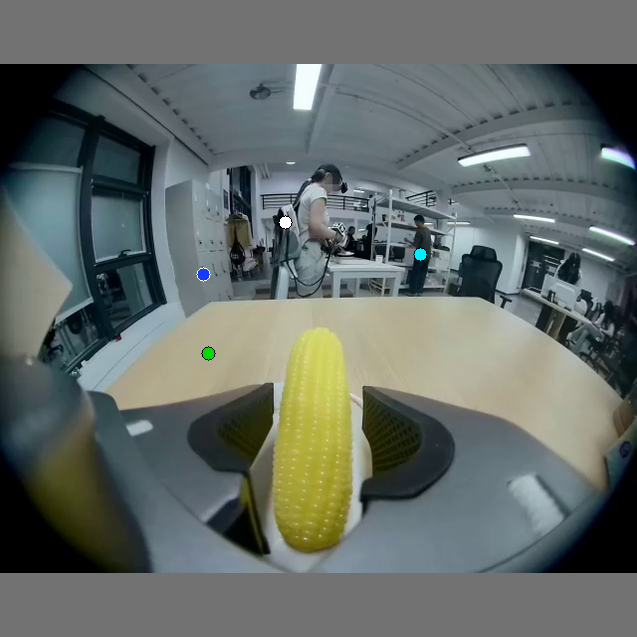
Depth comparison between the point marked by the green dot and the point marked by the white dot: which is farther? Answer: point marked by the white dot
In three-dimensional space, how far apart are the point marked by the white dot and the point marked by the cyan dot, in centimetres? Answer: 276.4
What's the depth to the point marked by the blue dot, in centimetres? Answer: 153.7
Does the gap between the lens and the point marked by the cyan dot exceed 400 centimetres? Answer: no
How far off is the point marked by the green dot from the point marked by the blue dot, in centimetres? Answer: 190.4
